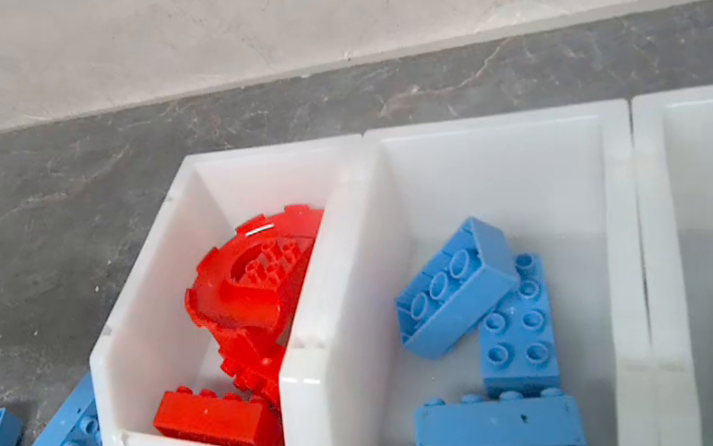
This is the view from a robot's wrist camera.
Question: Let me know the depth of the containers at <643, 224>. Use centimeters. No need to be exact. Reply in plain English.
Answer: The containers at <643, 224> appears at a camera distance of 26 centimeters.

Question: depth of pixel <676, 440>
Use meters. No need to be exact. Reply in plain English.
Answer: Pixel <676, 440> is at a depth of 0.21 meters.

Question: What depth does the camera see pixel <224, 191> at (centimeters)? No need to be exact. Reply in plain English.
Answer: The depth of pixel <224, 191> is 39 centimeters.

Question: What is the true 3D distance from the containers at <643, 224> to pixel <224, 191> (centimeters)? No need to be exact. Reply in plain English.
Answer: The straight-line distance between the containers at <643, 224> and pixel <224, 191> is 23 centimeters.

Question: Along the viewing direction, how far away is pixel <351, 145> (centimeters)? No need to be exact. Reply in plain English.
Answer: Measured from the camera, pixel <351, 145> is 34 centimeters away.

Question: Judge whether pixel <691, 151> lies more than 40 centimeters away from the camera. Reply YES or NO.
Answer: NO

